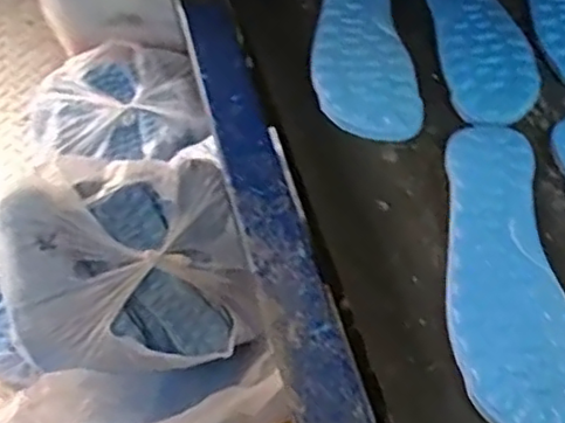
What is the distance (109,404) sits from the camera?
838mm

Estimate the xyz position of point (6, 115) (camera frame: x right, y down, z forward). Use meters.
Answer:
(-0.566, -0.202, 1.609)

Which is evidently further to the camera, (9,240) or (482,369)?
(9,240)

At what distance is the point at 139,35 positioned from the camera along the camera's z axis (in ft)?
4.460

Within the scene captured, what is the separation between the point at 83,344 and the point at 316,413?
1.718 feet

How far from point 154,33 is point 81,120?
216 millimetres

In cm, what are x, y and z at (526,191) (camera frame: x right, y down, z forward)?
(17.8, -1.6, 47.3)

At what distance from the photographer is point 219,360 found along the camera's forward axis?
90.8cm

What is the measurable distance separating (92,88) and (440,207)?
0.998 metres

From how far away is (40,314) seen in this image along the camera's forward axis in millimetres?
865

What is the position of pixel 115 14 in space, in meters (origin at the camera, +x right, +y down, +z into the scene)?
(-0.292, -0.358, 1.349)

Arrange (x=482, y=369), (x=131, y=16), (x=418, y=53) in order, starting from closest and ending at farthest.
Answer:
1. (x=482, y=369)
2. (x=418, y=53)
3. (x=131, y=16)

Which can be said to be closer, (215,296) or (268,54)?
(268,54)

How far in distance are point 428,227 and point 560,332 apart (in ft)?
0.391

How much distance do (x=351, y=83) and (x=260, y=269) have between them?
18.9 cm

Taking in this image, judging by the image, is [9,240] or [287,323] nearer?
[287,323]

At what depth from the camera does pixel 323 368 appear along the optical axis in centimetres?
41.6

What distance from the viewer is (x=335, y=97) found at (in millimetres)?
559

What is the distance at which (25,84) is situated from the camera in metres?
1.633

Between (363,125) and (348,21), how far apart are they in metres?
0.121

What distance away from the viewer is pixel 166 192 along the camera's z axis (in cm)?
91.5

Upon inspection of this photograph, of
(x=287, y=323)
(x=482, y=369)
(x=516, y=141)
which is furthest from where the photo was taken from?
(x=516, y=141)

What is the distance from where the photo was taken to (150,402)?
876 millimetres
